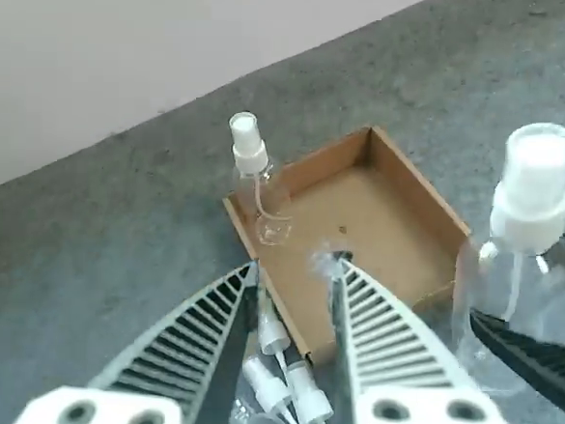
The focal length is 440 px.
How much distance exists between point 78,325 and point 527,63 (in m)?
0.503

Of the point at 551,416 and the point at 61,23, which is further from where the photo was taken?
the point at 61,23

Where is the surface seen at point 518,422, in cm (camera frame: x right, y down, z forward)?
(15.5, 13.9, 29.3)

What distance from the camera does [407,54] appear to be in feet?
1.596

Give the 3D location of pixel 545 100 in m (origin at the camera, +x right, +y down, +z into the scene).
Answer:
(0.251, -0.106, 0.423)

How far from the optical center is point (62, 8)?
0.381 metres

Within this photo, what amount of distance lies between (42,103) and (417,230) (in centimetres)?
38.3

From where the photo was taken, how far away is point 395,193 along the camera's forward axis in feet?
1.303

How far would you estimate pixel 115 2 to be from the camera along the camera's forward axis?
0.396 meters

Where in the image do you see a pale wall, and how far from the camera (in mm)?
[110,42], 420 mm

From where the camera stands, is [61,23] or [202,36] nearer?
[61,23]

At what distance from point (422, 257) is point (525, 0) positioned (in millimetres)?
351

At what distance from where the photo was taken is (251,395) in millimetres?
330

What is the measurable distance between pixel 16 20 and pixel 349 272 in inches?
15.69

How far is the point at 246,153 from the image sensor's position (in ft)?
0.960

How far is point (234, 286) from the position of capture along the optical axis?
0.124 meters

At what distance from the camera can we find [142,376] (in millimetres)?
88

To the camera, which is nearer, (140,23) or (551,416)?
(551,416)
